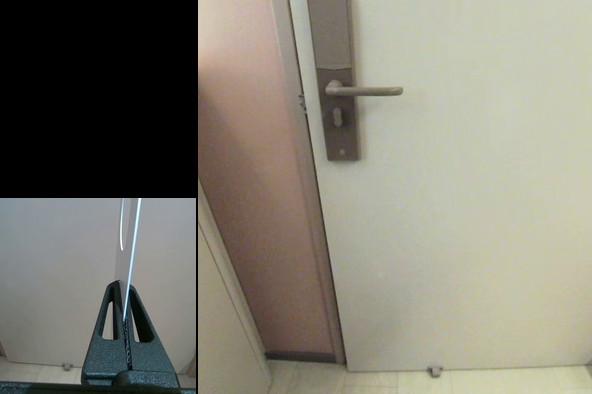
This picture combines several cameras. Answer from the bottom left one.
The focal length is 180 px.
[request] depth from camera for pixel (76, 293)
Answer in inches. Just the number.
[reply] 25
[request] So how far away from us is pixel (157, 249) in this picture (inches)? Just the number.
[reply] 21
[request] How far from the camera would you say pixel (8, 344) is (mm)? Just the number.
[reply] 856
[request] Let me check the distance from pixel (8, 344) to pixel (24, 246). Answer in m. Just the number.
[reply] 0.53
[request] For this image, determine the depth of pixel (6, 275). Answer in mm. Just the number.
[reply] 643
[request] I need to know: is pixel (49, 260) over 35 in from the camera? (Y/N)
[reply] N
